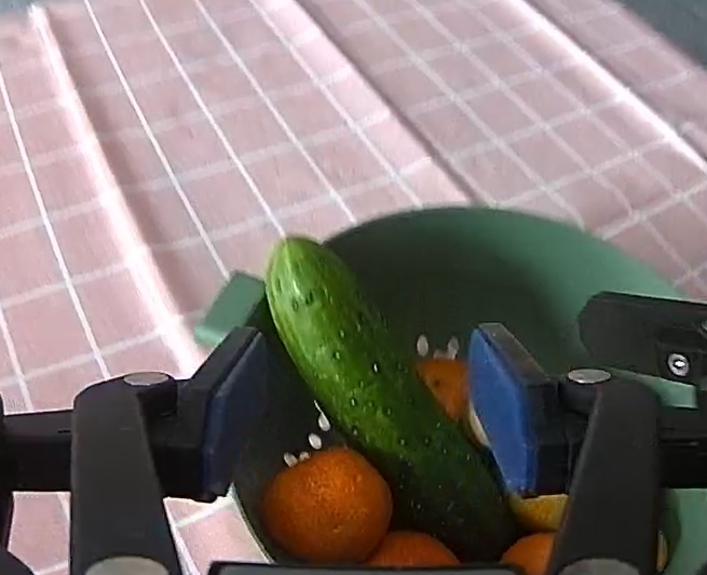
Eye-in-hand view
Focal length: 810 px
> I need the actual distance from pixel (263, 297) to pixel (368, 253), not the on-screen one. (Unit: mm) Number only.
55
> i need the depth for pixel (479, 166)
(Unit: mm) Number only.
463
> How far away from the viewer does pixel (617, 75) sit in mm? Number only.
539
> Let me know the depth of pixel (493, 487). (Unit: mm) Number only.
299
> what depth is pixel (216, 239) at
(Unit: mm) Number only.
411
